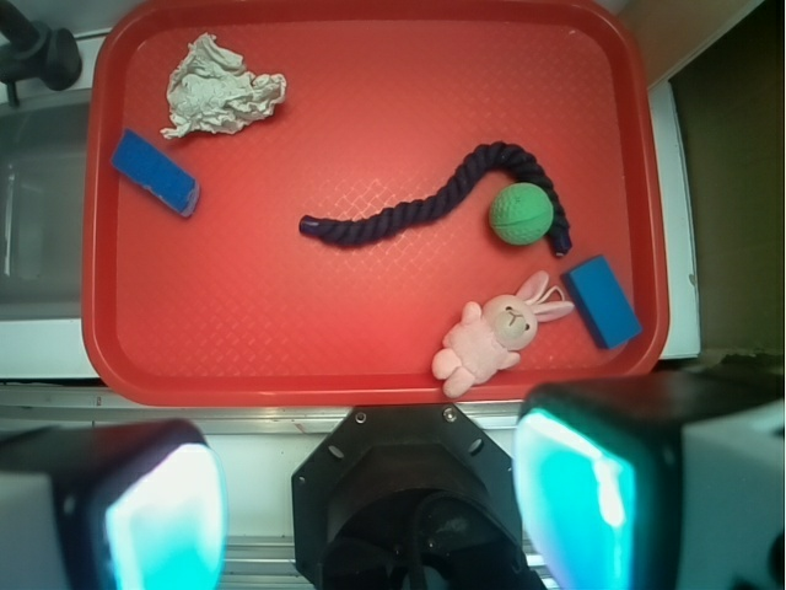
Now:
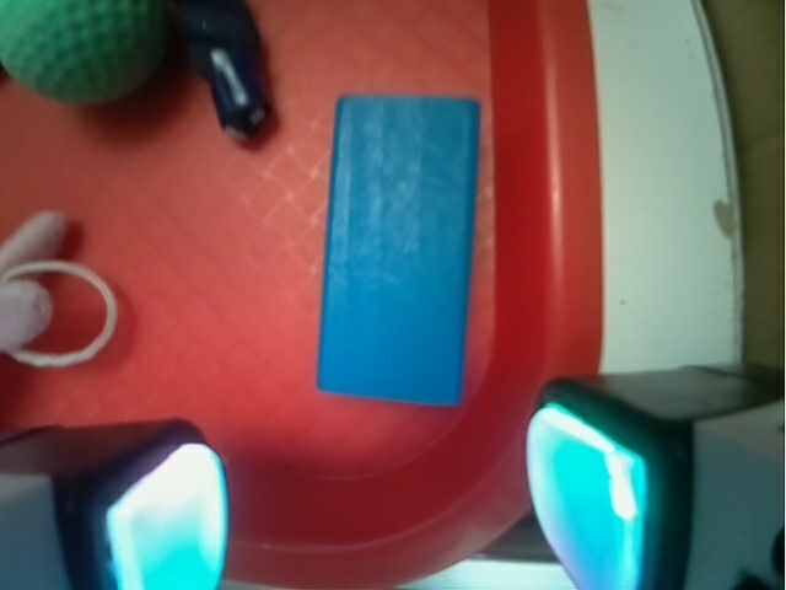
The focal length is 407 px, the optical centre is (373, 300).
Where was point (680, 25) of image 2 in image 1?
[675, 221]
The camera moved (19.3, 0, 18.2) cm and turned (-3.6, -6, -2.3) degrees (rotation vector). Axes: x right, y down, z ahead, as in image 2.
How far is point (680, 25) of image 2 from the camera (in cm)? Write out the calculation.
Same point in image 1: (675, 221)
Lens distortion: too large to triangulate
Depth ≈ 9.2 cm
